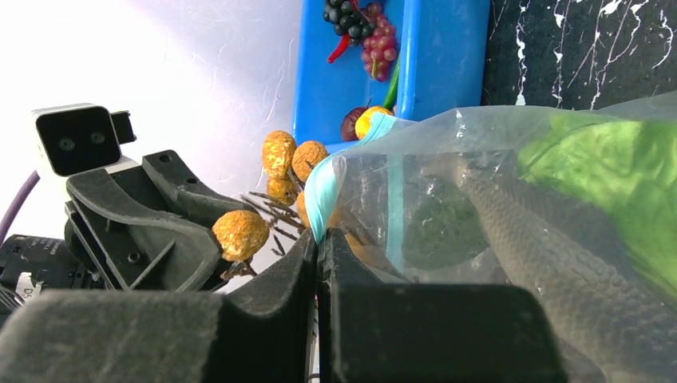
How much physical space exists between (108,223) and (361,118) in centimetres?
35.4

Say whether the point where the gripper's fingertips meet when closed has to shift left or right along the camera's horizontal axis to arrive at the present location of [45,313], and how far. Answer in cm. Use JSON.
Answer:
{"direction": "left", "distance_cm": 2.0}

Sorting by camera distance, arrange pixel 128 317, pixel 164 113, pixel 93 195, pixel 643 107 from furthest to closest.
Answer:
pixel 164 113, pixel 643 107, pixel 93 195, pixel 128 317

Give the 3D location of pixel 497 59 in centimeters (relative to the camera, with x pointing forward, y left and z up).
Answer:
(36.2, -16.7, 14.3)

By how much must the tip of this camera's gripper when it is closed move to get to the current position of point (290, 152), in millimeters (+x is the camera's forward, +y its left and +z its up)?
(48, 19, 41)

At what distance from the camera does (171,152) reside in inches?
9.52

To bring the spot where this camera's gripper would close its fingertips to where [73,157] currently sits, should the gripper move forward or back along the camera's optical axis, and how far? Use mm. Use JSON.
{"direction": "forward", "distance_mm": 74}

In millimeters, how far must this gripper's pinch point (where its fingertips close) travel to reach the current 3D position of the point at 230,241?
40

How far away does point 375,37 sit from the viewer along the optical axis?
1.678 feet

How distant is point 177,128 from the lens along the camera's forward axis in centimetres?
58.9

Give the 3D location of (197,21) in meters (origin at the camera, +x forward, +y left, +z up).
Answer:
(0.583, 0.240, 0.294)

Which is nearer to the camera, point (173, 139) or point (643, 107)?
point (643, 107)

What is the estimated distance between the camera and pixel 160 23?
1.837ft

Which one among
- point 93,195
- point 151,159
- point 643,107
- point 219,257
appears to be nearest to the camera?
point 219,257

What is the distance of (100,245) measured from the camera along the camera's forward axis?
19.9cm

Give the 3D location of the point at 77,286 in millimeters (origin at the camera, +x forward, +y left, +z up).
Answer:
(242, 185, -65)

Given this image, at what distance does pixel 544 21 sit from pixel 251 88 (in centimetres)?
47.4

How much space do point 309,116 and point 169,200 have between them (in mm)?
373

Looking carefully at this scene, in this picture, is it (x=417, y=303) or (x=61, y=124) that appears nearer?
(x=417, y=303)

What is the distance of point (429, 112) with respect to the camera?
32.2cm

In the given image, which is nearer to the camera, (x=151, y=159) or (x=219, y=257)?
(x=219, y=257)

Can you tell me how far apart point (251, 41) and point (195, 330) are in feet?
2.21

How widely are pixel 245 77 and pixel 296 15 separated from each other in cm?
15.8

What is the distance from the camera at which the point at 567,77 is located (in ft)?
0.97

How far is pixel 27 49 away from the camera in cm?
49.3

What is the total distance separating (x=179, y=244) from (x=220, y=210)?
27 millimetres

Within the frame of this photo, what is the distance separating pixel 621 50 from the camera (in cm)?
26.1
